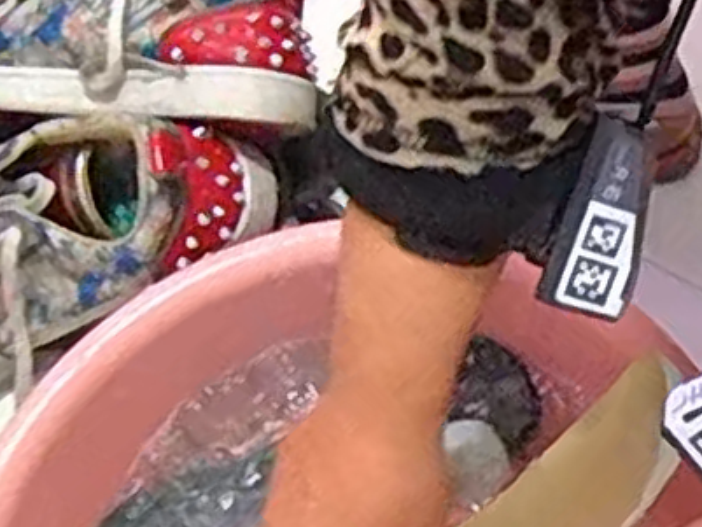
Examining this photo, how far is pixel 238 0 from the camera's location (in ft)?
1.72

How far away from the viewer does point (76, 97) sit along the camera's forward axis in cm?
57.0

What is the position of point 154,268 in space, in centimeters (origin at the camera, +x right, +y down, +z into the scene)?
(-9.3, 0.2, 53.4)

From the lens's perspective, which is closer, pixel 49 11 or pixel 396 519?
pixel 396 519

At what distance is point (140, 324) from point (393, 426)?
172mm

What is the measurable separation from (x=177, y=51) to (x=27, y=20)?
0.319 ft

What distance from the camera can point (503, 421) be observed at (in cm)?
52.5

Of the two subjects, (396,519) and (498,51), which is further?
(396,519)

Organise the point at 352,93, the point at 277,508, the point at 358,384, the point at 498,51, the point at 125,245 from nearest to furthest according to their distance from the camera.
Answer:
1. the point at 498,51
2. the point at 352,93
3. the point at 358,384
4. the point at 277,508
5. the point at 125,245

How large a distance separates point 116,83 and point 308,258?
13.2cm

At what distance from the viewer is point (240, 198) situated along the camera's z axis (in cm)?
53.9

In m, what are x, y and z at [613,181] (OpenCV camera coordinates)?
(0.088, -0.028, 0.344)

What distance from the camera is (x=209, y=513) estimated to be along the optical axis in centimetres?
53.6

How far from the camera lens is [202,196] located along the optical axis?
52.4 cm

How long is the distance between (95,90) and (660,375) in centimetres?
32.1

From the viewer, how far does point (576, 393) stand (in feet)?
1.72

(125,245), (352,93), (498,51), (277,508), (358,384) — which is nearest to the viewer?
(498,51)

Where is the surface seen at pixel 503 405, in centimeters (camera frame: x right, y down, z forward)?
(7.7, 7.1, 52.5)

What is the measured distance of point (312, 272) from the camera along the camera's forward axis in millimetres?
523

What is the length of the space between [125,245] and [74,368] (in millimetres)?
60

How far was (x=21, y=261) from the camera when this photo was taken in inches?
22.46

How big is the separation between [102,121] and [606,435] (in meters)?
0.29

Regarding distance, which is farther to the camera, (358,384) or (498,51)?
(358,384)
